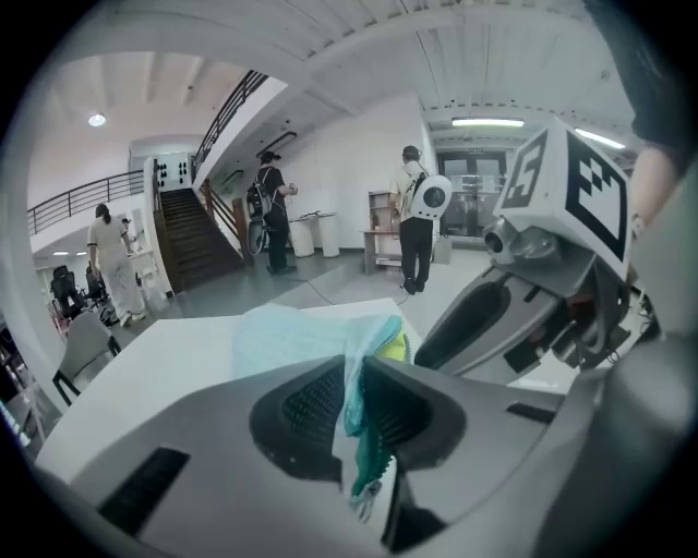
Give me the depth of point [264, 177]. Measure in cm. Format: JSON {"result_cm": 158}
Give me the depth of point [302, 148]. Measure in cm. Format: JSON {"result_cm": 277}
Give me the depth of point [346, 271]. Measure in cm. Format: JSON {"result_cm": 235}
Give me the depth of point [298, 244]. Measure in cm. Format: JSON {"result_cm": 299}
Give me the depth of point [373, 284]. Measure in cm. Format: JSON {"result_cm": 226}
Give me the depth of point [472, 156]. Measure in cm. Format: JSON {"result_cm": 296}
